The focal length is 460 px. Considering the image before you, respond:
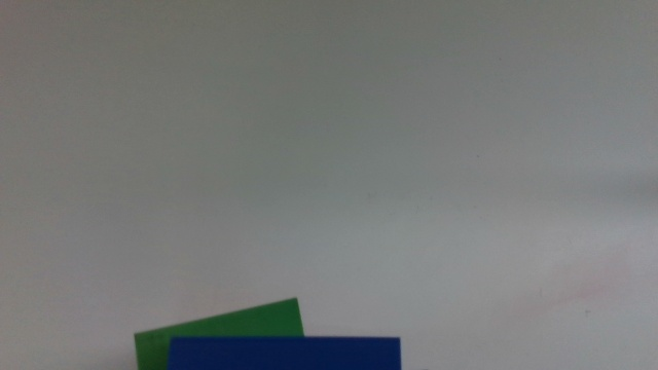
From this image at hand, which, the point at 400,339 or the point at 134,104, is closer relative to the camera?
the point at 400,339

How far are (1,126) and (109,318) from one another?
116mm

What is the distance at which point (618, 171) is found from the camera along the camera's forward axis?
0.238 meters

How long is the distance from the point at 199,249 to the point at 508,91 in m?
0.179

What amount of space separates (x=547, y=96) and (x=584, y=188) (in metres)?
0.051

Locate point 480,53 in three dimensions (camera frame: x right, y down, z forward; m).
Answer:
(0.077, -0.070, 0.246)

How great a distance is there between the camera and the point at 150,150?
0.799ft

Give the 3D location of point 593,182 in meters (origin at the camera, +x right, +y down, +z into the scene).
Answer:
(0.132, -0.003, 0.238)

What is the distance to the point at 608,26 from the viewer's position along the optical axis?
246 millimetres

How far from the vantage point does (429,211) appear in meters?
0.239

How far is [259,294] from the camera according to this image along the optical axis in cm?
23.5

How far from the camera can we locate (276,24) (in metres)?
0.250

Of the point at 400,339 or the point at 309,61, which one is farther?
the point at 309,61

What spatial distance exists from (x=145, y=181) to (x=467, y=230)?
167mm

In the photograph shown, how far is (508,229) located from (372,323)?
0.083 metres

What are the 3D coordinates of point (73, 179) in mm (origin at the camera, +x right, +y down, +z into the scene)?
(-135, -4, 242)

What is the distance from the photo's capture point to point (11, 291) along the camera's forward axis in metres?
0.236

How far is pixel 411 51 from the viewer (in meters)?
0.247

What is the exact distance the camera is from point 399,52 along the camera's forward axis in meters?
0.247

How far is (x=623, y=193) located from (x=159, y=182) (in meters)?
0.237
